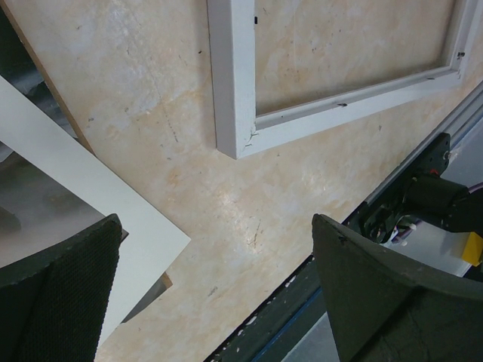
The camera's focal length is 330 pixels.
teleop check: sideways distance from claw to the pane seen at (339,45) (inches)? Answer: 4.2 in right.
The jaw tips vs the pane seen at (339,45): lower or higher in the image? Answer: Lower.
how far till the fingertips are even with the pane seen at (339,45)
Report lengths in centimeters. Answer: 19.5 cm.
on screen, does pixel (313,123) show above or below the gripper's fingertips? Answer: Above.
